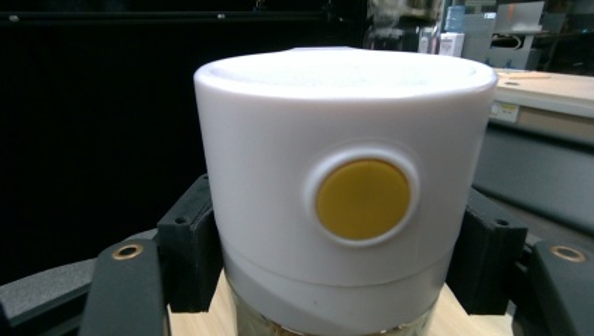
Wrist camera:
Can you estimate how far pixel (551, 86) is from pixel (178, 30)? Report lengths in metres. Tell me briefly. It comes to 1.66 metres.
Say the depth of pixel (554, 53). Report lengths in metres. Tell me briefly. Depth: 4.77 metres.
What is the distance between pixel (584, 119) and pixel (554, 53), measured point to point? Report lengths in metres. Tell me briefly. Close to 4.97 metres.
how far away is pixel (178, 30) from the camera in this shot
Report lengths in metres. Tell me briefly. The depth is 1.15 metres.
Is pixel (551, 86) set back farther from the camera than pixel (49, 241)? yep
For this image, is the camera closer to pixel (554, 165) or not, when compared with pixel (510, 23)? yep
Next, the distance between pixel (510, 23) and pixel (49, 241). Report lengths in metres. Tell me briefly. Approximately 6.41 metres.
